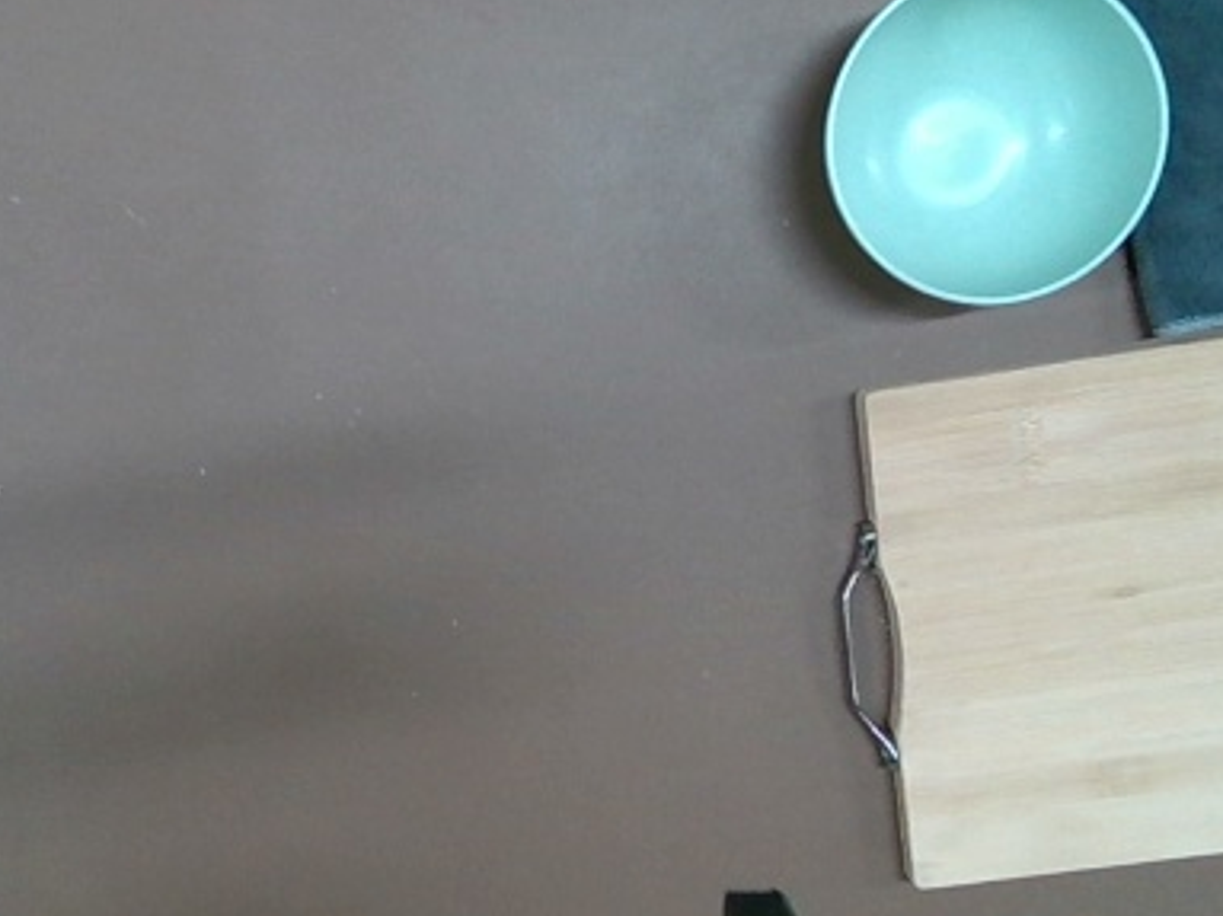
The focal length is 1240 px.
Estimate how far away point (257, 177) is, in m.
0.55
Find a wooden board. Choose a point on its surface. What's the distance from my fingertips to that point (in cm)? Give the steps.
Where the fingertips would meet: at (363, 914), depth ~ 16.4 cm
Wooden board: at (1173, 611), depth ~ 54.7 cm
Ahead = object depth - fingertip depth = 54.7 - 16.4 = 38.3 cm
Right of the fingertips ~ 33.6 cm
Down from the fingertips ~ 0.6 cm
Straight-line distance = sqrt(ahead**2 + right**2 + down**2) = sqrt(38.3**2 + 33.6**2 + 0.6**2) = 51.0 cm
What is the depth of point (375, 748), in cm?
58.6
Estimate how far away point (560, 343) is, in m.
0.55
